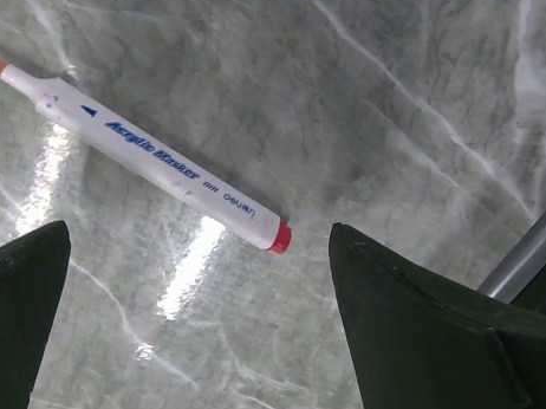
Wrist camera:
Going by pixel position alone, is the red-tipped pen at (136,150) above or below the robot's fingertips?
Above.
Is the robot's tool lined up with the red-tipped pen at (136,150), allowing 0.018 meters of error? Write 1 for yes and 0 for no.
0
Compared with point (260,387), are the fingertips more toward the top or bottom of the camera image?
Top.
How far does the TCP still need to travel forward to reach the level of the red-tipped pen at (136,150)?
Roughly 0.02 meters.
